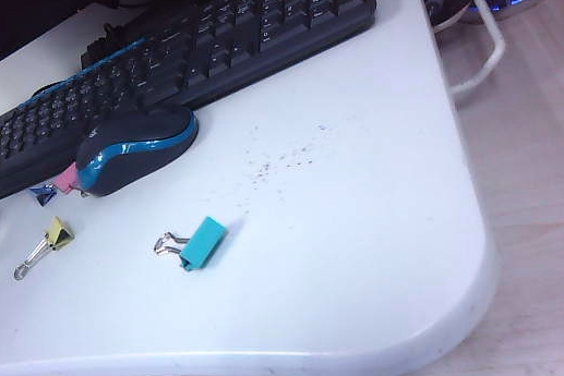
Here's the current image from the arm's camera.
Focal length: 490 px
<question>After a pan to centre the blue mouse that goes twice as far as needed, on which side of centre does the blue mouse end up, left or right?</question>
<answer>Right.</answer>
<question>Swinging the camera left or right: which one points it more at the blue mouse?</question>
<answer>Left.</answer>
